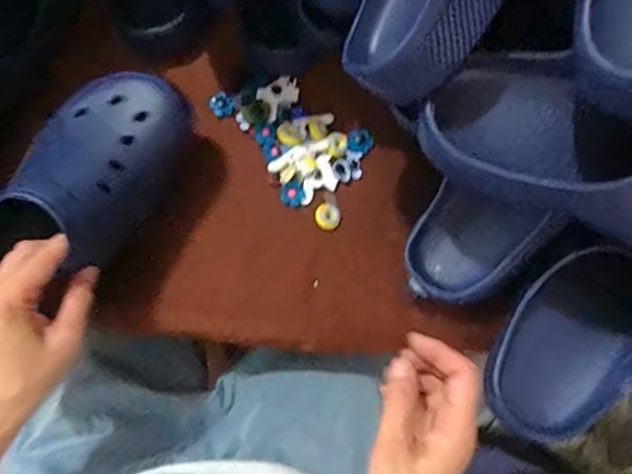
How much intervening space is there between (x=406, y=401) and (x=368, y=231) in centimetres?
19.5

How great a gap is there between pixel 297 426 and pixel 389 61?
38.3cm

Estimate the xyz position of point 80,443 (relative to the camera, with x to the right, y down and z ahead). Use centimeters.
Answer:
(-23.0, 20.2, 52.8)

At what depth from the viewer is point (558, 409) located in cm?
42.7

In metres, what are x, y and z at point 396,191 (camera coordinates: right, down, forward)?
(0.080, -0.045, 0.516)

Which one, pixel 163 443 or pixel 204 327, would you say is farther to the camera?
pixel 163 443

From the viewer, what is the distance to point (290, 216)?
513mm

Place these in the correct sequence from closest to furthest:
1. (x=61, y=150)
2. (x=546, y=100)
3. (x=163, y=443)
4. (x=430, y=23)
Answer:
(x=430, y=23)
(x=546, y=100)
(x=61, y=150)
(x=163, y=443)

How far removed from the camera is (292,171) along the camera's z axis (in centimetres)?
50.6

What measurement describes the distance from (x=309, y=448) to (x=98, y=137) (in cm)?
35.7

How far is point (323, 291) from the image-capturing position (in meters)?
0.493

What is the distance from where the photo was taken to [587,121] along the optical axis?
0.341 meters

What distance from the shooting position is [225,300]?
49.8cm

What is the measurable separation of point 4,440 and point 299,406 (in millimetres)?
271

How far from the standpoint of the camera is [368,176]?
1.712 feet

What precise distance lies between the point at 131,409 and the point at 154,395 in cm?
3.0

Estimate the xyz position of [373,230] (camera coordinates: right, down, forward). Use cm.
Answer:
(5.6, -0.7, 50.4)

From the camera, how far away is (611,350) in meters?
0.436

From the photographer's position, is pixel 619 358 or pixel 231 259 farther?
pixel 231 259

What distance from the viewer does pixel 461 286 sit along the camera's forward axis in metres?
0.438

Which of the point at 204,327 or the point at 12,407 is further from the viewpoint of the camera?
the point at 204,327

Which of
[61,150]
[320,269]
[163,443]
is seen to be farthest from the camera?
[163,443]

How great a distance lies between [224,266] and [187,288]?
0.040 meters
